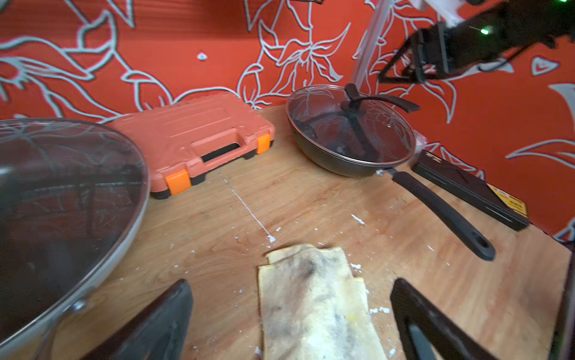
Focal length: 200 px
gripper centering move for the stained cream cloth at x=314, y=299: Right: 2.9 cm / down: 16.1 cm.
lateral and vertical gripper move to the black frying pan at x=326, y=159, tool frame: Right: 7.3 cm / down: 7.0 cm.
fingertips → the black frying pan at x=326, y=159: 32.8 cm.
